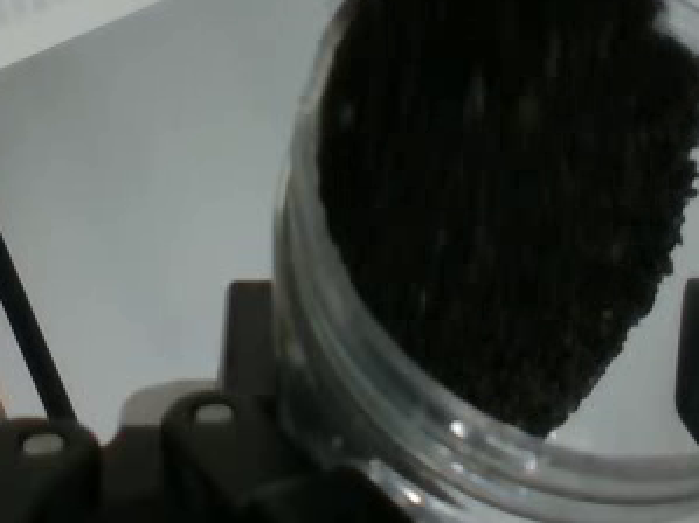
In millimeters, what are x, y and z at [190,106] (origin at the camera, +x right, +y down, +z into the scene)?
(-131, -128, 1156)

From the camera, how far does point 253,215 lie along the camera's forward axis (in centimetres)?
116.4

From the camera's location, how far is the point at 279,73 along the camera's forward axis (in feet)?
3.74

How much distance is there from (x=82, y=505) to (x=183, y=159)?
1041 millimetres

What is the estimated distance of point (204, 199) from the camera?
1168 mm

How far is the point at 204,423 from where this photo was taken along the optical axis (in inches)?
5.62

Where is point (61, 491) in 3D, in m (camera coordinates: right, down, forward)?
(-0.026, 0.021, 0.131)

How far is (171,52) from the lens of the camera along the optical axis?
1150 mm

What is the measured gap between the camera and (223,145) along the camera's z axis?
1158mm

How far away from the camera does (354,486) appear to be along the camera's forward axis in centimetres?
12.2

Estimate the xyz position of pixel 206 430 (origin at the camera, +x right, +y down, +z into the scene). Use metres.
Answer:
(-0.014, 0.017, 0.141)

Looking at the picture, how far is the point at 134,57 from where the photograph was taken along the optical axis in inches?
45.44

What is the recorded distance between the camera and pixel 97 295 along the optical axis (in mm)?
1194
